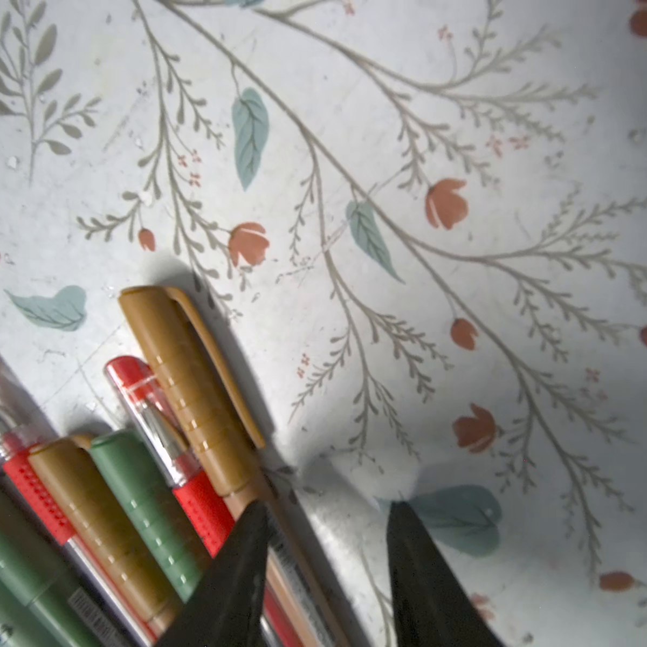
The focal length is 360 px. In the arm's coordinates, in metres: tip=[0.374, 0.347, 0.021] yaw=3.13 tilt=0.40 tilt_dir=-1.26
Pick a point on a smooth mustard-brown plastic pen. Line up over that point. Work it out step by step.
Smooth mustard-brown plastic pen: at (172, 333)
Going straight down, the gripper lands at: (340, 502)
Gap right in the picture ~ -0.043 m
Gap up in the picture ~ 0.047 m
Picture right, in the arm's axes = (cos(yaw), sin(yaw)) = (cos(3.13), sin(3.13)) = (-1.000, 0.012)
Picture up, in the arm's axes = (-sin(yaw), cos(yaw)) = (-0.012, -1.000)
Move = gap right * picture right + gap up * picture up = -0.043 * (-1.000, 0.012) + 0.047 * (-0.012, -1.000) = (0.042, -0.048) m
New position = tip + move = (0.374, 0.347) + (0.042, -0.048) = (0.416, 0.299) m
Distance to move = sqrt(0.042**2 + (-0.048)**2) = 0.064 m
Already lined up (within 0.02 m)? 0.064 >= 0.02, so no
